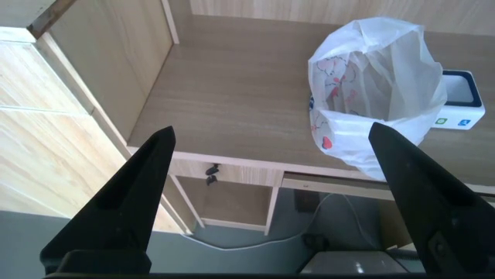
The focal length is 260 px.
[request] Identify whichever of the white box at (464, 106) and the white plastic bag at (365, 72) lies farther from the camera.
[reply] the white plastic bag
